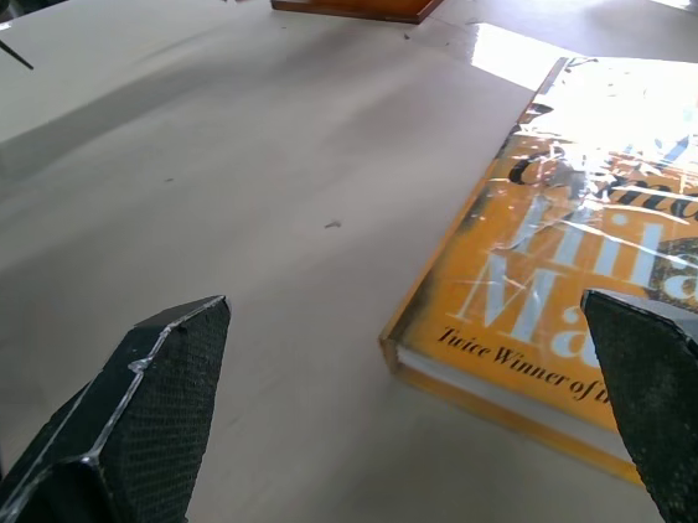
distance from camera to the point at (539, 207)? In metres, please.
About 0.177 m.
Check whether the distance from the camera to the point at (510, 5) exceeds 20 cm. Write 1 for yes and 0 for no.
1
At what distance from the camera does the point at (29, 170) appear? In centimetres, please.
About 34.1 cm.
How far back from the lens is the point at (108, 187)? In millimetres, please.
About 308 mm.
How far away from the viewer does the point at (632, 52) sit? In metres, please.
About 0.300 m.
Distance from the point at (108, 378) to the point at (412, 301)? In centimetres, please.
About 10.8 cm.
